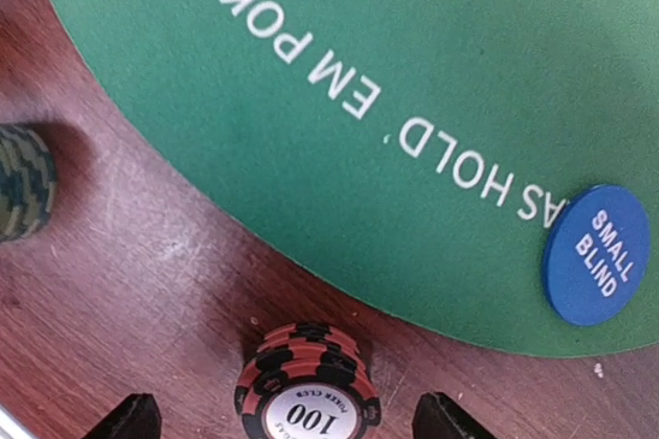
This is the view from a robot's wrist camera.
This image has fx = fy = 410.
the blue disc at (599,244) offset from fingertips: 10.2 cm right / 3.3 cm up / 2.8 cm forward
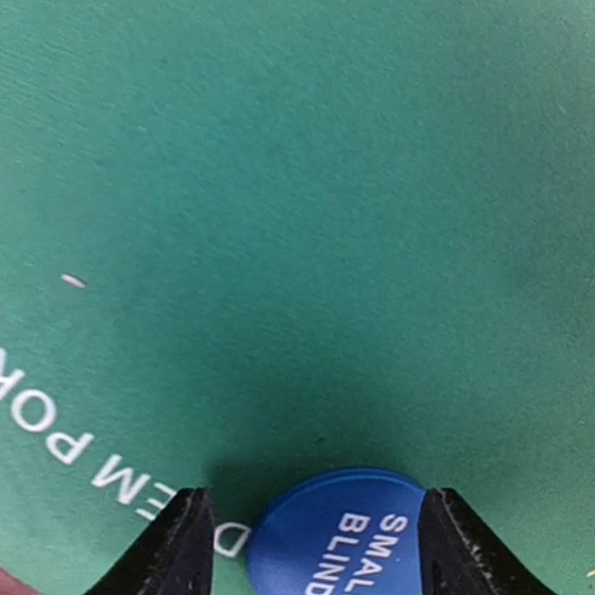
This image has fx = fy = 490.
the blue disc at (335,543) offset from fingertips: 0.4 cm right / 1.2 cm down / 0.1 cm forward
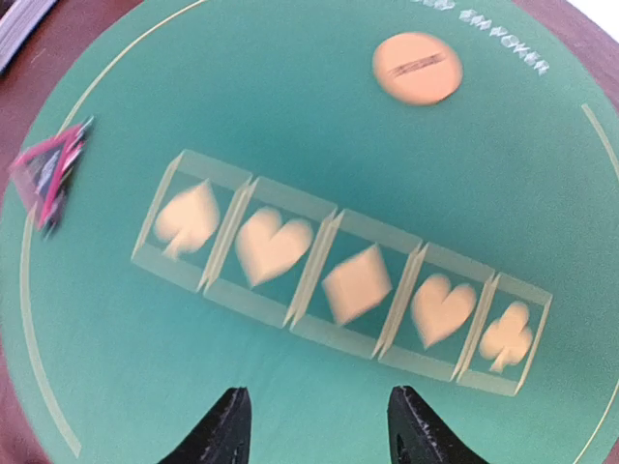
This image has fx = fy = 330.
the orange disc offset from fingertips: 5.8 cm right / 10.5 cm up / 12.7 cm forward
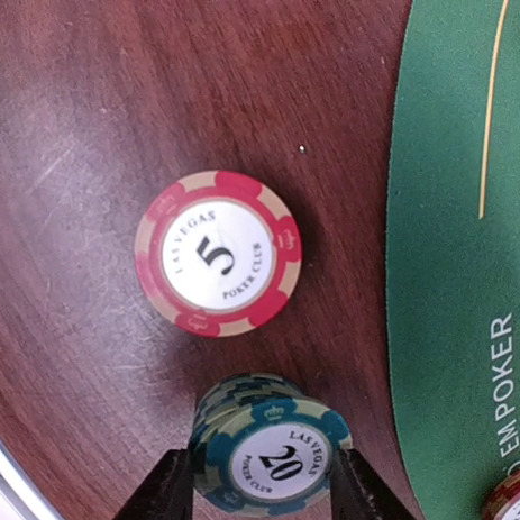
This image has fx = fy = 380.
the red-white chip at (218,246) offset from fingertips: 1.1 cm left / 5.6 cm up / 2.0 cm forward
